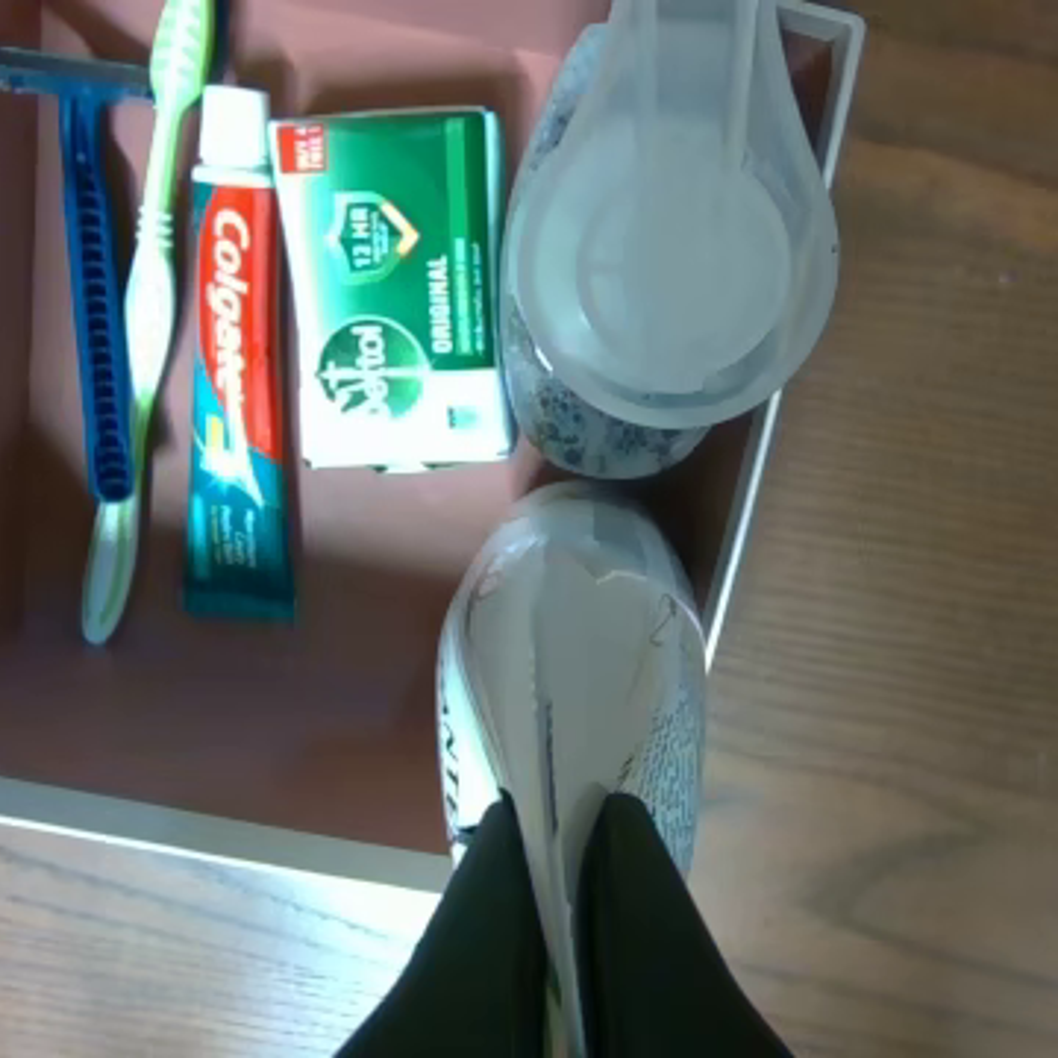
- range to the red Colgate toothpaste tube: 0.28 metres
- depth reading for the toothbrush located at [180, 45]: 0.23 metres
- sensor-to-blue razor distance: 0.23 metres
